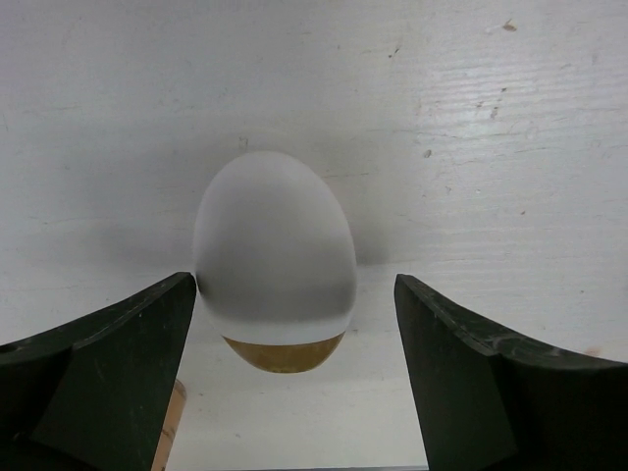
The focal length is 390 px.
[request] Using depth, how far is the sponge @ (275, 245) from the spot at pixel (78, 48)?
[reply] roughly 88 mm
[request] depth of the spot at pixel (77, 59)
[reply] I'd estimate 120 mm.
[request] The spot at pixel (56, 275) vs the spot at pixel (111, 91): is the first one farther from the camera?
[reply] Yes
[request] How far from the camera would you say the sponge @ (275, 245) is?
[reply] Depth: 139 mm.
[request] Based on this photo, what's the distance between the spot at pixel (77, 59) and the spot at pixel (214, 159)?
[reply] About 51 mm.
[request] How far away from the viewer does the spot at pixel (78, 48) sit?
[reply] Estimated at 118 mm.
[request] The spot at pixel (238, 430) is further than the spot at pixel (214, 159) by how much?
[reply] 104 mm, approximately.
